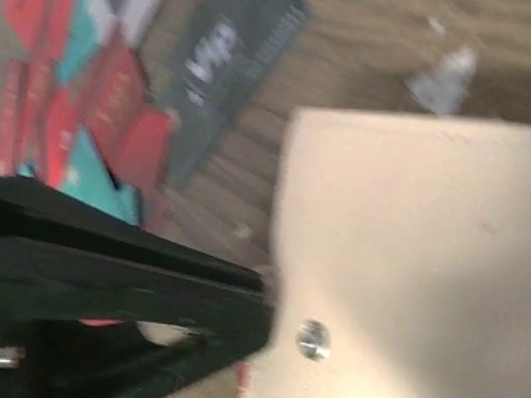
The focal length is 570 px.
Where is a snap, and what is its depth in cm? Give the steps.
Pixel: (313, 339)
Edge pixels: (313, 320), (313, 360)
Size in the image = 360 − 320 = 40 px
True size ≈ 1.0 cm
Distance from the camera = focal length × true size / size in the image = 570 × 1.0 / 40 = 14.2 cm
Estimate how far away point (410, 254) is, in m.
0.12
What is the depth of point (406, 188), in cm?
11.7
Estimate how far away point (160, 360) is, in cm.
14.6
